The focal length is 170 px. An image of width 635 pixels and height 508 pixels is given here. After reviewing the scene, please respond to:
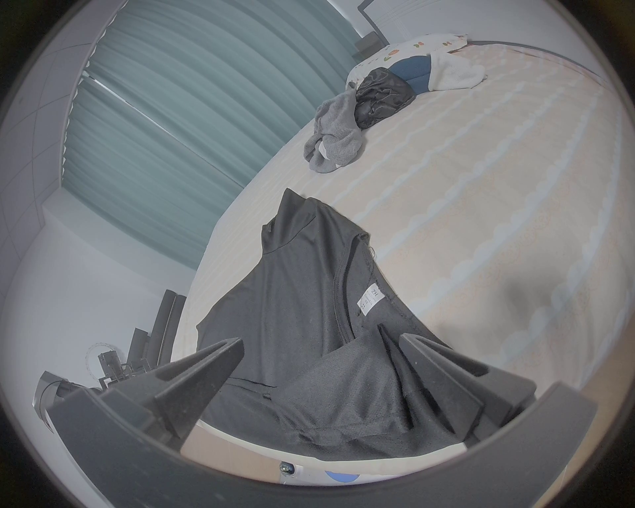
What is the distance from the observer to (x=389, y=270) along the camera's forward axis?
7.12 inches

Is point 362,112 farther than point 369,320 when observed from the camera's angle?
Yes

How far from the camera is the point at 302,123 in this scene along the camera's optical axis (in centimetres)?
125.4

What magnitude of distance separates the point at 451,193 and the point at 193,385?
0.871ft

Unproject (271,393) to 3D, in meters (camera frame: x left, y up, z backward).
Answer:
(0.061, -0.183, -0.182)

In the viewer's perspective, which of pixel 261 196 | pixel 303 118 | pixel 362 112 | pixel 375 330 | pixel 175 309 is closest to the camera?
pixel 375 330

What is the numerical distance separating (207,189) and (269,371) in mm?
1912

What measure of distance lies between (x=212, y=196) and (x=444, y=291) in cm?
202.9

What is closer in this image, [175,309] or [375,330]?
[375,330]

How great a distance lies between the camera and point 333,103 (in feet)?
1.058

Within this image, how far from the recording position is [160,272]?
1820mm

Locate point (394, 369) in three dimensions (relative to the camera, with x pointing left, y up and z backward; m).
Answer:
(-0.066, -0.099, -0.123)

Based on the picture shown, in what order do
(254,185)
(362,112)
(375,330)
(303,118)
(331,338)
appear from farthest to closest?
(303,118)
(254,185)
(362,112)
(331,338)
(375,330)

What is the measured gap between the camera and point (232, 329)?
13.46 inches

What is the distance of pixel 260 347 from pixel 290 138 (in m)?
1.601

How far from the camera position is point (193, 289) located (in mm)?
913

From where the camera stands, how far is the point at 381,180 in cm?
25.5

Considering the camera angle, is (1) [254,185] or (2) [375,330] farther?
(1) [254,185]

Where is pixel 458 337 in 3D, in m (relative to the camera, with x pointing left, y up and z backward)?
(-0.115, -0.068, -0.106)

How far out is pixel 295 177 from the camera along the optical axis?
530 millimetres

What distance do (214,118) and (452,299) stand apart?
6.084 ft

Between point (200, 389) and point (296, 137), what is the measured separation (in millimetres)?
1248

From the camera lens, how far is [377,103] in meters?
0.329
